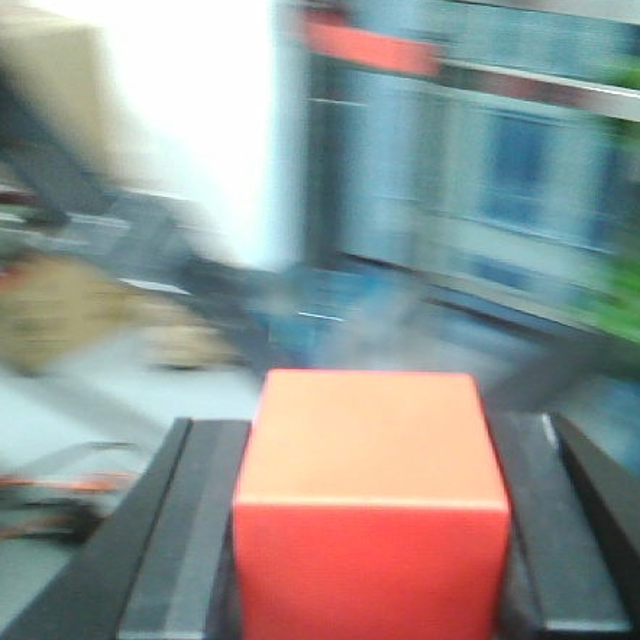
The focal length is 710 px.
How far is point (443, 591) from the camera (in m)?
0.09
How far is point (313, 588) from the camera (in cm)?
8.6
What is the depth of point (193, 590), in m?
0.08
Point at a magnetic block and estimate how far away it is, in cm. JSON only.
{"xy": [374, 508], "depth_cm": 8.2}
